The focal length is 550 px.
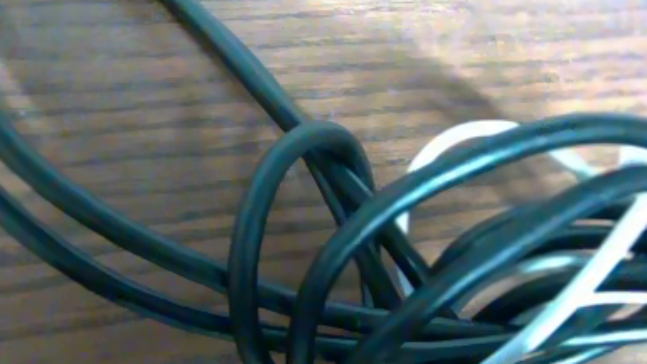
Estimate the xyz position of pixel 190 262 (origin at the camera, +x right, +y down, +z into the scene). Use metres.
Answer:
(-0.027, 0.016, 0.107)

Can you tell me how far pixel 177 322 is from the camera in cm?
10.5

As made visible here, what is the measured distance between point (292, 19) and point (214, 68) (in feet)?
0.086

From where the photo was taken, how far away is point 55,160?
0.110 metres

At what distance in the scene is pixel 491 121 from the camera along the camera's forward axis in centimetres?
15.6

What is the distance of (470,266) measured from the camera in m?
0.082

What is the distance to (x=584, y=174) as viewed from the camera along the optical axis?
0.536 ft

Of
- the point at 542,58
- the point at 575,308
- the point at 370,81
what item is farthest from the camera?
the point at 542,58

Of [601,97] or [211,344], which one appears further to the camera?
[601,97]

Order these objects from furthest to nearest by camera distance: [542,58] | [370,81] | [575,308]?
[542,58] → [370,81] → [575,308]

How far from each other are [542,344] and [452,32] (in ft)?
0.316

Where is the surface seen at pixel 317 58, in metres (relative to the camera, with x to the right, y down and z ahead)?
(-0.002, -0.031, 0.143)

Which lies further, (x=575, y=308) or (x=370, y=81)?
(x=370, y=81)

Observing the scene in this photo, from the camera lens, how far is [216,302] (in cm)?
11.4

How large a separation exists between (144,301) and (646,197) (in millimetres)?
88

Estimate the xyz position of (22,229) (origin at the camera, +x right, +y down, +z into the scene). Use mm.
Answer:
(-58, 9, 99)

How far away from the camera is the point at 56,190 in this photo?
3.98 inches

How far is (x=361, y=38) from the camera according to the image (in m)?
0.150

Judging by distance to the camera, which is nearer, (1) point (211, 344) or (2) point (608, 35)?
(1) point (211, 344)

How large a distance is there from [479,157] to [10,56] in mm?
98

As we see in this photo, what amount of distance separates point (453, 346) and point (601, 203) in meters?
0.032

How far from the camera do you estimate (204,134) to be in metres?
0.125
